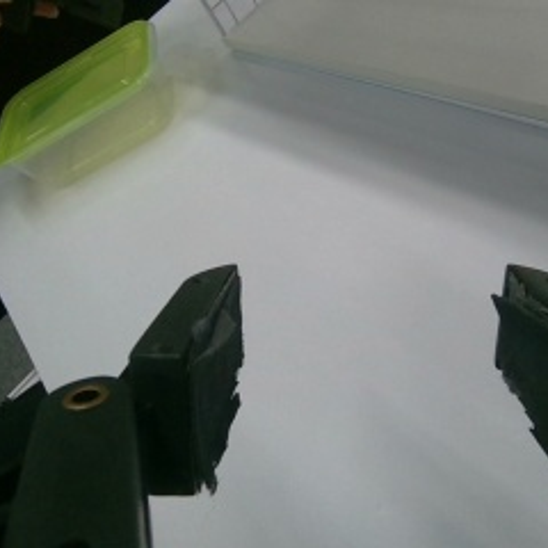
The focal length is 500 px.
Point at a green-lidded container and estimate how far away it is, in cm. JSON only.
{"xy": [94, 108], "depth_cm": 35.9}
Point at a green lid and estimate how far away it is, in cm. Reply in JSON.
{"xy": [101, 76], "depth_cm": 41.0}
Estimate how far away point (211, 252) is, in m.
0.30
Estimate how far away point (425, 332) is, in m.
0.21
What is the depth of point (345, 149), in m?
0.30
